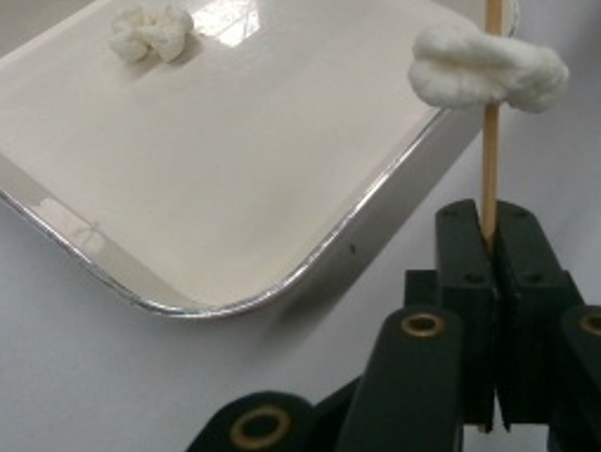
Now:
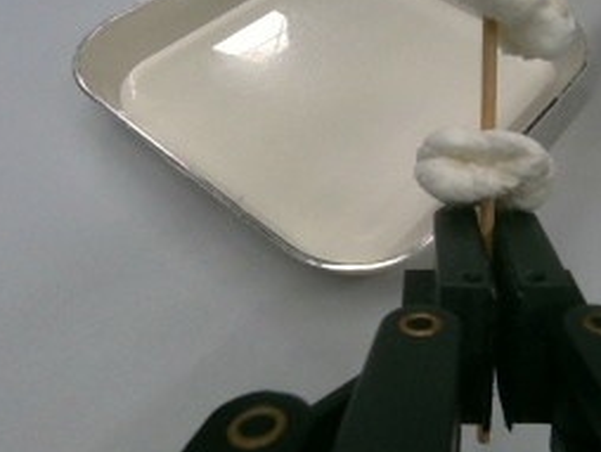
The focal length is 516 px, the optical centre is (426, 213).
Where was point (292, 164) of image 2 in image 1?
[166, 179]
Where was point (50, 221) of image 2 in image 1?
out of view
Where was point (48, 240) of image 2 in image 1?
out of view
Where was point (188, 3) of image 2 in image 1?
out of view
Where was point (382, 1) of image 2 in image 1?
out of view
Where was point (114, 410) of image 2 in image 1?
out of view
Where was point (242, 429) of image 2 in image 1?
on the gripper
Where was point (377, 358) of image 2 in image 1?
on the gripper
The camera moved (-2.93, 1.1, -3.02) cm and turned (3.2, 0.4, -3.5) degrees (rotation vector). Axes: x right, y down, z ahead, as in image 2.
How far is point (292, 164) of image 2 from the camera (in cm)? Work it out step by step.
In image 1: (166, 179)
Lens distortion: small
Without the rotation = (166, 179) rotated by (-3.2, -0.4, 3.5) degrees = (164, 192)
Parallax in x = 164 - 292 = -128 px
Pixels from centre = 164 - 426 = -262 px
Depth = (focal length * move right - pixels from centre * move ahead) / parallax = (516 * (-2.93) - (-262) * (-3.02)) / (-128) = (-1511.88 - 791.24) / (-128) = -2303.12 / (-128) = 18.0 cm
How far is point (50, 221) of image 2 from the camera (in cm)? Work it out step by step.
In image 1: out of view, so can't triangulate
Depth by eye ~ 16.2 cm
